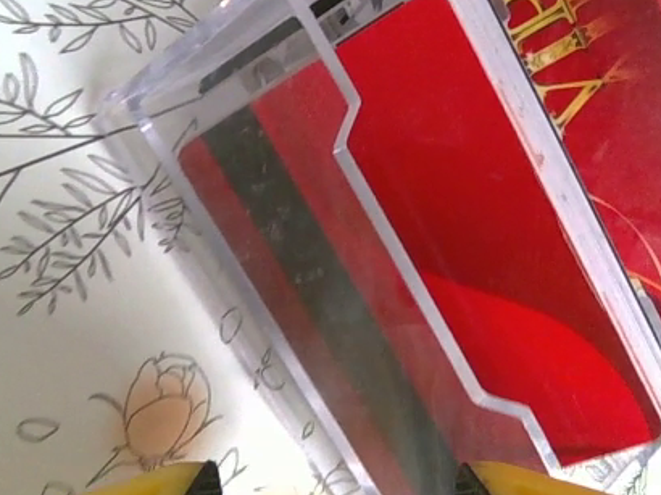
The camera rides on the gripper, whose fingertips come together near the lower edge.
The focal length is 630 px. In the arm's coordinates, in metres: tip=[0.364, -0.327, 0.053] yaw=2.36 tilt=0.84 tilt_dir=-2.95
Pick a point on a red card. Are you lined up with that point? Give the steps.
Red card: at (598, 33)
Going straight down, the gripper lands at: (246, 469)
Gap right in the image ≈ 0.042 m
Gap up in the image ≈ 0.077 m
Image right, in the arm's axes = (cos(yaw), sin(yaw)) = (cos(2.36), sin(2.36)) = (-0.710, 0.704)
Image up, in the arm's axes = (-sin(yaw), cos(yaw)) = (-0.704, -0.710)
Move = gap right · image right + gap up · image up = 0.042 · (-0.710, 0.704) + 0.077 · (-0.704, -0.710) = (-0.084, -0.025) m
Goal = tip + move = (0.364, -0.327) + (-0.084, -0.025) = (0.280, -0.352) m
Distance to move = √((-0.084)² + (-0.025)²) = 0.088 m
Lined up (within 0.02 m)? 0.088 ≥ 0.02, so no
